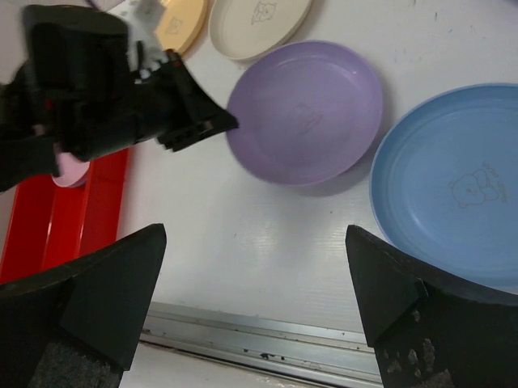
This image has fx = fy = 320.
Is the TCP nearer the faint bear sketch at (473, 189) or the purple plate at (306, 105)?
Answer:
faint bear sketch
